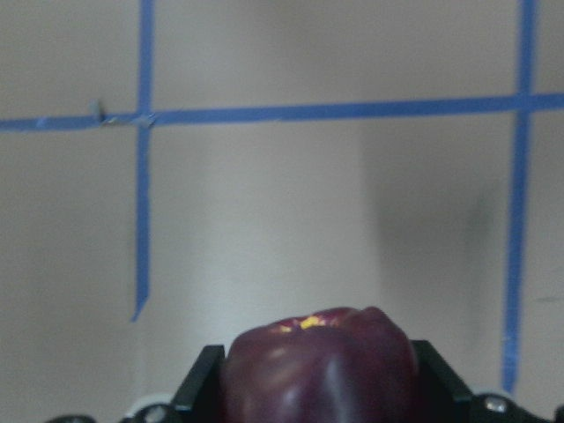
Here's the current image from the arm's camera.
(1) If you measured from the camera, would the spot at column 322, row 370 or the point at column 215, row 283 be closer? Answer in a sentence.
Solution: In the comparison between the spot at column 322, row 370 and the point at column 215, row 283, the closer to the camera is the spot at column 322, row 370.
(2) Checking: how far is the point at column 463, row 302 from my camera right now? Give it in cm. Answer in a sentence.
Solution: The distance from the camera to the point at column 463, row 302 is 25.6 centimeters.
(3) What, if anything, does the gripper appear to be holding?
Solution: A dark reddish-purple object
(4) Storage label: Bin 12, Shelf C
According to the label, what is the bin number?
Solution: Bin 12
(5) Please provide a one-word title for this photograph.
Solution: Grasp
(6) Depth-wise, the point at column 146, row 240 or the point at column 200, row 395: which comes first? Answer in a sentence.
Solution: Looking at the point at column 146, row 240 and the point at column 200, row 395, the camera sits closer to the point at column 200, row 395.
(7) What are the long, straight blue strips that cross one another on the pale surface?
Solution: They appear to be strips of blue tape.
